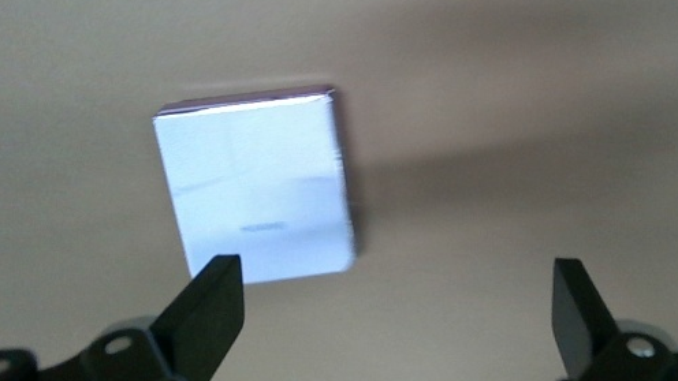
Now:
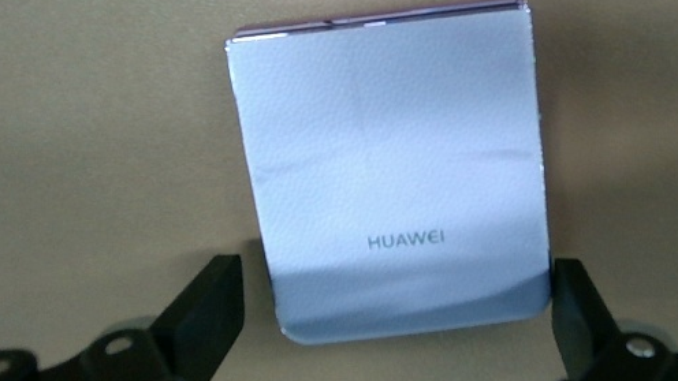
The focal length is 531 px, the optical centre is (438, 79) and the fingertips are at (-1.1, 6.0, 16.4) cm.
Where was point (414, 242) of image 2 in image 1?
[267, 228]
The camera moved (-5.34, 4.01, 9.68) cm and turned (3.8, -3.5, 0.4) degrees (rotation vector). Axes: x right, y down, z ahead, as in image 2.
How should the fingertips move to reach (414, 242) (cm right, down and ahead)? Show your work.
In image 1: (267, 228)
Lens distortion: small
Without the rotation = (267, 228) rotated by (-3.8, 3.5, -0.4) degrees = (300, 265)
Shift in x = 300 - 414 = -114 px
Pixels from centre = 300 - 438 = -138 px
Depth = (focal length × move right - pixels from centre × move ahead) / shift = (531 × (-5.34) - (-138) × 9.68) / (-114) = (-2835.54 - (-1335.84)) / (-114) = -1499.7 / (-114) = 13.2 cm
Right of the camera = (x - centre x) × depth / focal length = (414 - 438) × 13.2 / 531 = -0.6 cm
Down from the camera = (y - centre y) × depth / focal length = (242 - 79) × 13.2 / 531 = 4.1 cm
Offset = (right, down, depth) - fingertips = (-0.6, 4.1, 13.2) - (-1.1, 6.0, 16.4) = (0.5, -1.9, -3.2) cm
Between the fingers? no
